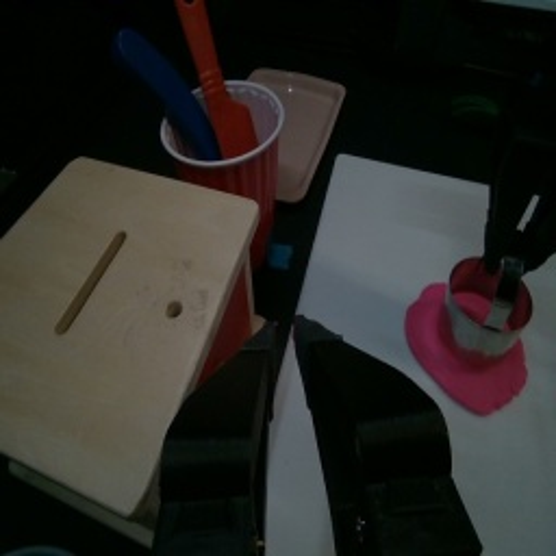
> Depth to the spot at pixel (224, 318), please. In inches, please. No need to be exact. Number only.
8
> Depth-wise, the spot at pixel (489, 378) or the spot at pixel (426, 487): which comes first?
spot at pixel (426, 487)
> What distance is the spot at pixel (381, 246) from the camera at (inches)? No need to be exact. Number only.
13
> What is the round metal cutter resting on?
The flattened pink dough
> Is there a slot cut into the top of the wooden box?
Yes, there is
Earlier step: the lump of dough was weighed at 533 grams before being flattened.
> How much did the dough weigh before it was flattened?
533 grams
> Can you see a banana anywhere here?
No, there isn't one
> Which of the spot at pixel (14, 220) and the wooden box at (109, 305) is at the front, depth-wise?
wooden box at (109, 305)
